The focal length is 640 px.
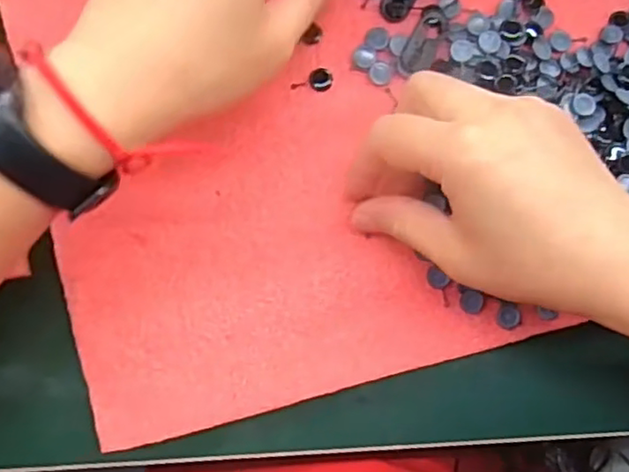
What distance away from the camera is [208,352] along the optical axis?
0.951 feet

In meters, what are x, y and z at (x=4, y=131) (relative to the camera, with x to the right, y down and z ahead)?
(-0.097, -0.033, 0.216)

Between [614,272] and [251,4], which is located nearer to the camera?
[614,272]

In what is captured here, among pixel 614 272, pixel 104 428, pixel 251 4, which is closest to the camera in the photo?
pixel 614 272

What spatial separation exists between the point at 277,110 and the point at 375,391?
137 millimetres

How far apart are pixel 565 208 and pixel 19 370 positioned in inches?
9.42

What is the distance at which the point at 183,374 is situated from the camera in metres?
0.289

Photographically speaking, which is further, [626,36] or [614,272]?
[626,36]

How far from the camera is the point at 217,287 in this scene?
0.293 meters

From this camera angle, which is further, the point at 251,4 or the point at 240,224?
the point at 240,224

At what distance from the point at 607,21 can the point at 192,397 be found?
0.264 meters

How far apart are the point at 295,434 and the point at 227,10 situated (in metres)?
0.179

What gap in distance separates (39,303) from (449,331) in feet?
0.599

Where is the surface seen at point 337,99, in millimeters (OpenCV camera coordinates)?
(11, -64, 303)

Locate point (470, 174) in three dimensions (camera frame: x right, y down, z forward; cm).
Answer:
(5.5, -2.2, 22.1)

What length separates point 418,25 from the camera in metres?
0.305

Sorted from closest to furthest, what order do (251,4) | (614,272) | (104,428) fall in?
(614,272) < (251,4) < (104,428)

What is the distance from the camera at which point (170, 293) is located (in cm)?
29.3

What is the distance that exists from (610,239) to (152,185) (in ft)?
0.643

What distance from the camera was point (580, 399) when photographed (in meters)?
0.294

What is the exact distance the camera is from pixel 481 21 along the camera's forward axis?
0.301m

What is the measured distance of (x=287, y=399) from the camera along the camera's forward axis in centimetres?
28.5

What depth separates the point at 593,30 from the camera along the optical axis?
0.989ft
